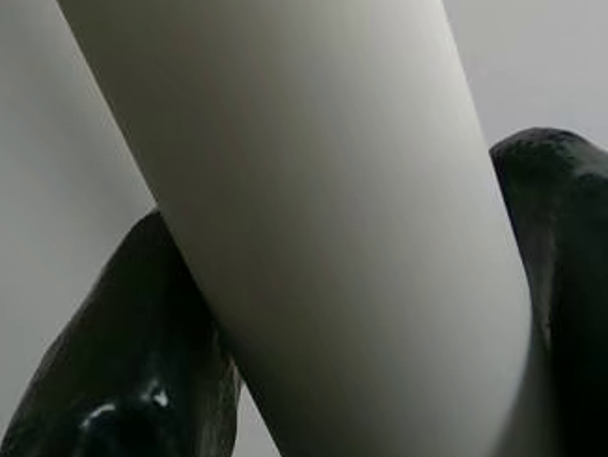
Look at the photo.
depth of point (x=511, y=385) Roughly 0.069 m
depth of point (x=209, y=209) Roughly 0.063 m
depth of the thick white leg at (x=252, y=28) Roughly 0.056 m
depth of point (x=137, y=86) Roughly 0.060 m
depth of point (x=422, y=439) Roughly 0.069 m
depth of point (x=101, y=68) Roughly 0.061 m
